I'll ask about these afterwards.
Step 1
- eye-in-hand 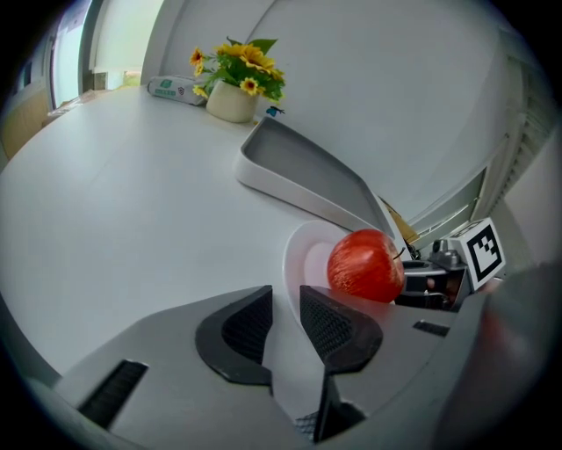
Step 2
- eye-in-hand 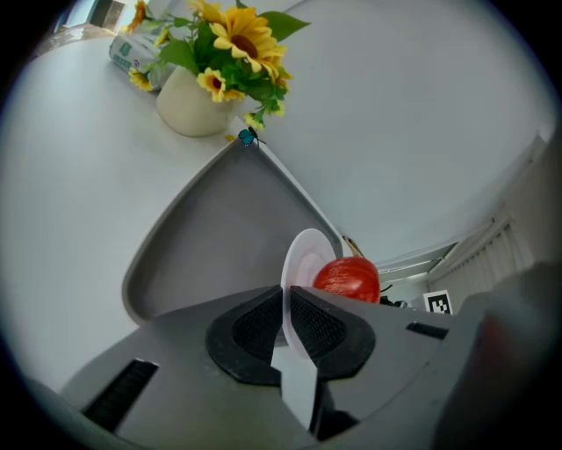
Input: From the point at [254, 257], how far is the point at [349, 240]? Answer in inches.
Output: 35.5 in
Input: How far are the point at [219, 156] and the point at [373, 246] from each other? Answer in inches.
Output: 48.0 in
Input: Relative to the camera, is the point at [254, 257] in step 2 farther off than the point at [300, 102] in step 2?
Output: No
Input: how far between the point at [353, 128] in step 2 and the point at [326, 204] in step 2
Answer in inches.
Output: 13.7 in
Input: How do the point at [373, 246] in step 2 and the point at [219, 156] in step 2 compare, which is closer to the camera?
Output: The point at [219, 156] in step 2
